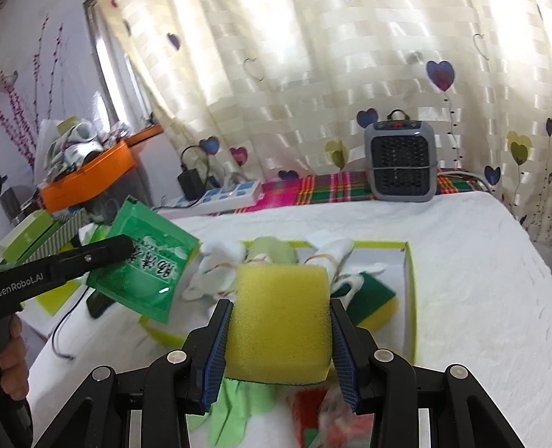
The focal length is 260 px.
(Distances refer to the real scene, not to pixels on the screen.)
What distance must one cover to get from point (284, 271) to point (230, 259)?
0.194 metres

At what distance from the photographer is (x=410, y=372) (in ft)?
0.203

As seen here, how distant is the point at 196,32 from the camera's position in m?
0.445

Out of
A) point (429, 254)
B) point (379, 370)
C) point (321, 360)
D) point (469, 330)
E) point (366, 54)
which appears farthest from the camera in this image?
point (366, 54)

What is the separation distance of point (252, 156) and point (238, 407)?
20.25 inches

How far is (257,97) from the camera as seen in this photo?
46.9cm

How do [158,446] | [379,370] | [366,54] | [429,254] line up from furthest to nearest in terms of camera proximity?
[366,54] > [429,254] > [379,370] > [158,446]

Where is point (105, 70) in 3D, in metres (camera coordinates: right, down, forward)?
(-0.486, -0.450, 0.533)

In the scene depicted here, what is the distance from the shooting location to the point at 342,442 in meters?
0.114

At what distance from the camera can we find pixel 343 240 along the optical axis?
0.268 metres

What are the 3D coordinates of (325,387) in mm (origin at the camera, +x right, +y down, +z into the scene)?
(40, 130, 177)

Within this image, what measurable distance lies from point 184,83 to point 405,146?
0.444 metres

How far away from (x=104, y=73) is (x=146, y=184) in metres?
0.375

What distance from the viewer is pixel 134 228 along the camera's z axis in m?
0.181

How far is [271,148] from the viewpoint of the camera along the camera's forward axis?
54.6cm

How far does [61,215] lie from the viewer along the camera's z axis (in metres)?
0.514

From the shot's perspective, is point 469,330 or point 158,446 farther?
point 469,330

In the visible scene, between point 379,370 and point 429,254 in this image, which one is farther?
point 429,254

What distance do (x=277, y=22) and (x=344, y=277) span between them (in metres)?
0.498

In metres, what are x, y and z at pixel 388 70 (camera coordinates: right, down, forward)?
(0.207, -0.287, 0.390)

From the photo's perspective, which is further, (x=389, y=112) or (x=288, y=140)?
(x=288, y=140)

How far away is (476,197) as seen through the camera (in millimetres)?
343

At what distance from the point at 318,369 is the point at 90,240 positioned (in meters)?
0.545
